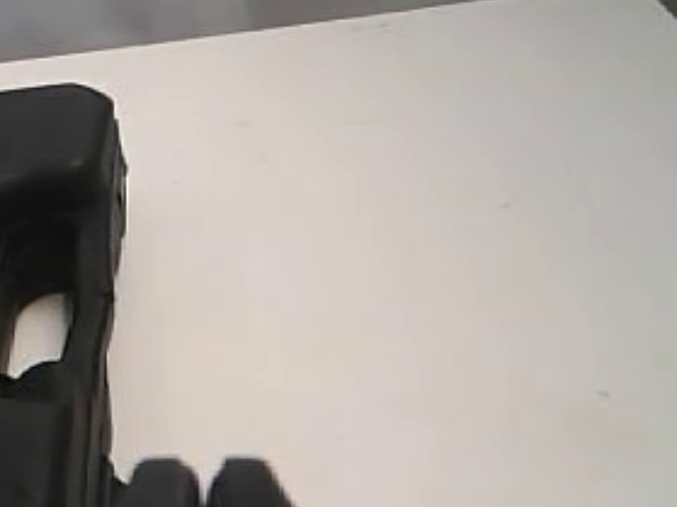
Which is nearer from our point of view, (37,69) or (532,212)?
(532,212)

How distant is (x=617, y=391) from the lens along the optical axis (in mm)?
412

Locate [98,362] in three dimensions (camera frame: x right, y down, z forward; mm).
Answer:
(-76, 35, 376)

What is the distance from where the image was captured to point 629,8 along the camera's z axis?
0.686 meters

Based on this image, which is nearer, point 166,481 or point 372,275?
point 166,481

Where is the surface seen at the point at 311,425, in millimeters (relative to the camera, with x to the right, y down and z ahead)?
(-9, 58, 401)

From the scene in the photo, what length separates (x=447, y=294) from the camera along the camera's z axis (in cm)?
46.3

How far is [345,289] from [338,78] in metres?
0.195

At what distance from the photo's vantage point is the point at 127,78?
2.123ft

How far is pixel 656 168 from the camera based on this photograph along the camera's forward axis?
1.760 feet

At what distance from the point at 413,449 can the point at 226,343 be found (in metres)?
0.088

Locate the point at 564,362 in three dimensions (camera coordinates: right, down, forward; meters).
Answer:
(0.077, 0.038, 0.427)

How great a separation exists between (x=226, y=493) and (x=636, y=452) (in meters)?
0.301

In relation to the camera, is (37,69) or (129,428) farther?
(37,69)

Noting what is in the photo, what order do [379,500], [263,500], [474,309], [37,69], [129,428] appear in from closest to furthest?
[263,500] < [379,500] < [129,428] < [474,309] < [37,69]

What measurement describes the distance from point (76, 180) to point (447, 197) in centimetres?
16.3

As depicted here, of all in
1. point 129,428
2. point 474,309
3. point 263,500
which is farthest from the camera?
point 474,309

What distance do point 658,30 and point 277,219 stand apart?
0.852ft

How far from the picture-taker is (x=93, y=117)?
0.486m

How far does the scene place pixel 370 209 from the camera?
1.699ft

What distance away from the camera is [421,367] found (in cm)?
42.6

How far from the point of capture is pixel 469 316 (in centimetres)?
45.0

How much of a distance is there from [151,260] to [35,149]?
68 millimetres
